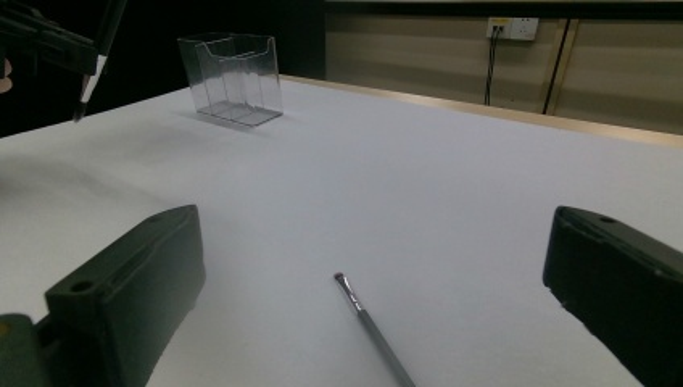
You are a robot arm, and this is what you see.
| depth to the box at (234, 76) | 426 mm. |
| real distance the box at (234, 76) to pixel (456, 115) | 285 mm. |
| 3D distance between the thin brush at (368, 320) and pixel (569, 95) | 1480 mm. |
| the thin brush at (368, 320) distance from lens | 194 mm. |
| pixel (295, 328) range from camera | 194 mm. |
| pixel (274, 181) z distance from camera | 333 mm. |
| pixel (327, 157)/pixel (569, 95) farther from lens | Pixel (569, 95). |
| pixel (273, 191) camera range | 318 mm. |
